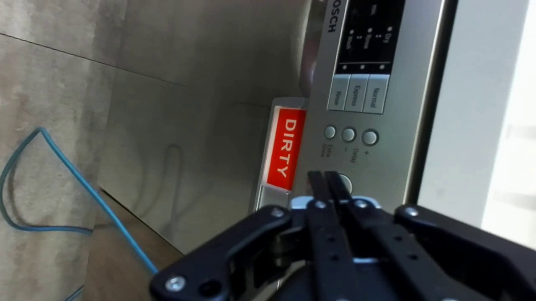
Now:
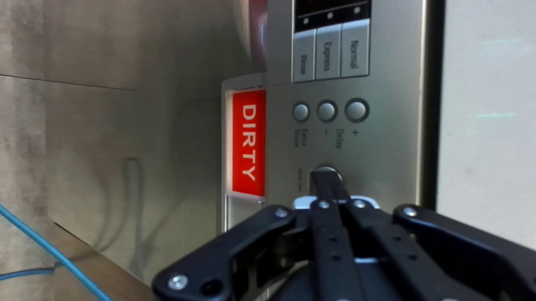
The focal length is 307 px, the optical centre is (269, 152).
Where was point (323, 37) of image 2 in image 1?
[355, 81]
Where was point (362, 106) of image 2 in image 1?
[375, 135]
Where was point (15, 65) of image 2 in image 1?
[94, 50]
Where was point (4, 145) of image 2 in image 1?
[72, 116]
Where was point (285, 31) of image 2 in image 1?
[328, 73]
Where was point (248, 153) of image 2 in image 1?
[284, 156]
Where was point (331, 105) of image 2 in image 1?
[352, 130]
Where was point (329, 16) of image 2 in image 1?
[361, 67]
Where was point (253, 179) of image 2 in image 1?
[285, 176]
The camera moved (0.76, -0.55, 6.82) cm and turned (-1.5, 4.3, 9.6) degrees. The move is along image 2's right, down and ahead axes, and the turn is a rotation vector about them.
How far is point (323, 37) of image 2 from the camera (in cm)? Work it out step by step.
Same point in image 1: (355, 81)
Lens distortion: small
Corrected for the turn = (355, 81) rotated by (1.5, -4.3, -9.6) degrees = (318, 62)
Parallax in y = 62 − 37 = 25 px
Pixels from centre = 62 − 152 = -90 px
Depth = (focal length × move down − pixels from centre × move ahead) / parallax = (307 × (-0.55) − (-90) × 6.82) / 25 = (-168.85 − (-613.8)) / 25 = 444.95 / 25 = 17.8 cm
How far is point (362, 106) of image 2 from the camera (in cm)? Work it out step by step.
Same point in image 1: (375, 135)
Lens distortion: small
Corrected for the turn = (375, 135) rotated by (1.5, -4.3, -9.6) degrees = (345, 112)
Parallax in x = 345 − 362 = -17 px
Pixels from centre = 345 − 269 = 76 px
Depth = (focal length × move right − pixels from centre × move ahead) / parallax = (307 × 0.76 − 76 × 6.82) / (-17) = (233.32 − 518.32) / (-17) = -285 / (-17) = 16.8 cm
